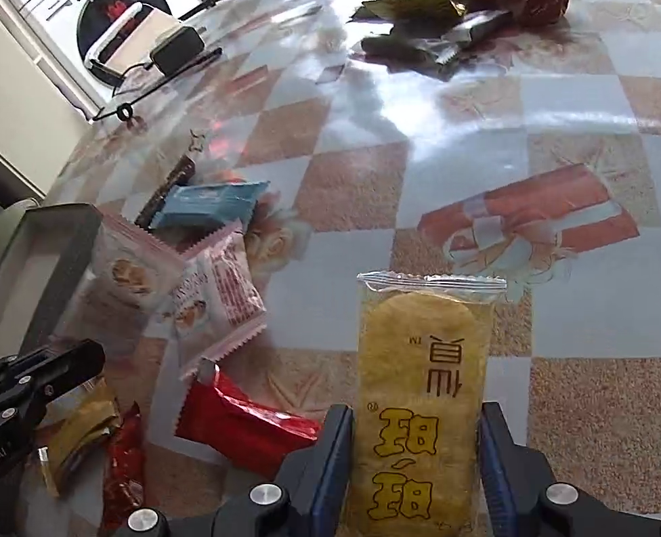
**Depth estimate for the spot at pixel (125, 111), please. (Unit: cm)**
About 45.9 cm.

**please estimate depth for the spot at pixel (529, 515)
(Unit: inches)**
Around 2.4 in.

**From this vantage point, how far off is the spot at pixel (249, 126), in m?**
Somewhere near 0.311 m.

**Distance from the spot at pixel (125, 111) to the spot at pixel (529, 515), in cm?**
My estimate is 55.6 cm.

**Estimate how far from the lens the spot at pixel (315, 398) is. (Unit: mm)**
It's 175 mm away.

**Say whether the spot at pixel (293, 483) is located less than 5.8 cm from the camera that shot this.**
no

